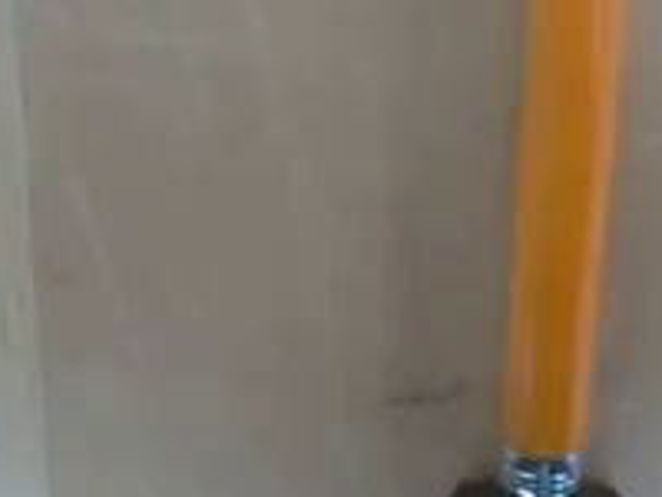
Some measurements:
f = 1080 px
Prompt: What's the depth of the orange pencil near [580, 120] in this frame, in centimetres?
Response: 8.3 centimeters

Prompt: Estimate how far the orange pencil near [580, 120] lies from the spot at [263, 458] in the physical scene. [centimetres]
Response: 4.0 centimeters

Prompt: Is the separation between the spot at [365, 64] and the camera under 20 centimeters?
Response: Yes

Prompt: Say whether the spot at [94, 124] is located less than 5 centimeters from the camera that shot this.
Response: No

